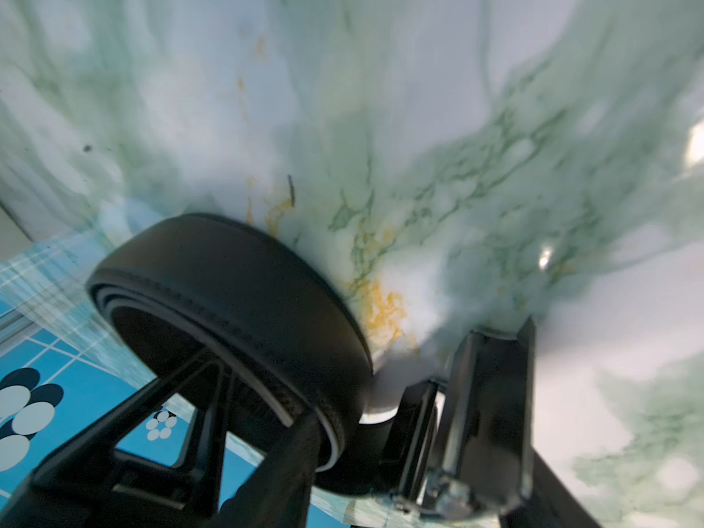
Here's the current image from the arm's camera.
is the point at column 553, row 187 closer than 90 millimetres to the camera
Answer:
yes
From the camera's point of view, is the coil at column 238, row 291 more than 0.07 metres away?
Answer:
yes
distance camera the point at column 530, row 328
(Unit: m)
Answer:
Somewhere near 0.076 metres.
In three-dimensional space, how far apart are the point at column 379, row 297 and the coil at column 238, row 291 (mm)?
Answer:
Straight line: 45 millimetres.
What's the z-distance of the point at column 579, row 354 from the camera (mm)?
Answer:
Roughly 78 millimetres.
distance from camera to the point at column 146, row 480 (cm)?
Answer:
14.3 centimetres, roughly.
